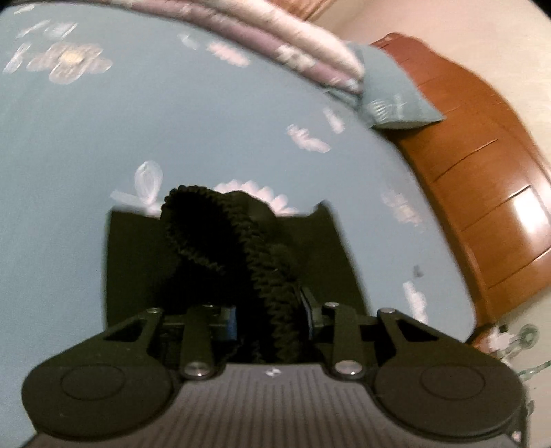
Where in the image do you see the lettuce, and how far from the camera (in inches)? I can't spot any lettuce.
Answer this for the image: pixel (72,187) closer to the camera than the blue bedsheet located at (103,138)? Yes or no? yes
